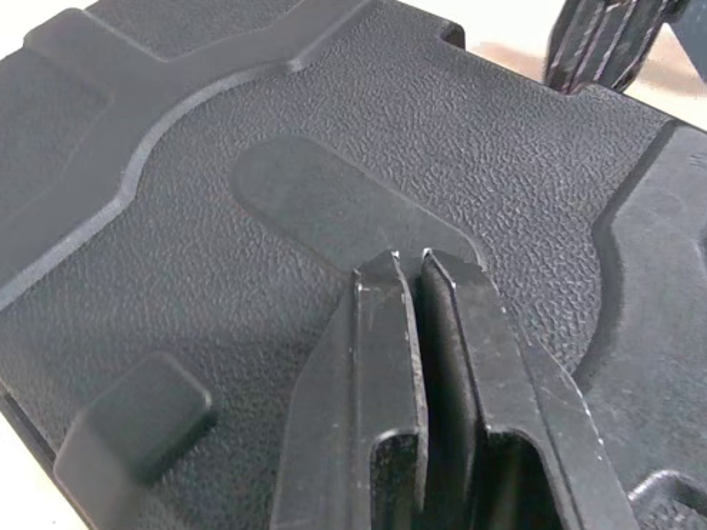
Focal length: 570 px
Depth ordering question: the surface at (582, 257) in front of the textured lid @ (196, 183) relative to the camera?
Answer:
yes
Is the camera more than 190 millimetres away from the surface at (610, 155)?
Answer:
no
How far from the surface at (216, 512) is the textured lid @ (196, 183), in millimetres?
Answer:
Roughly 78 millimetres.
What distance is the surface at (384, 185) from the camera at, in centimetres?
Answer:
14 centimetres.
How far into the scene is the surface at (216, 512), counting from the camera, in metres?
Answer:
Roughly 0.10 metres.
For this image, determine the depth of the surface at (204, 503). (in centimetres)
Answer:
It's roughly 10 centimetres from the lens.
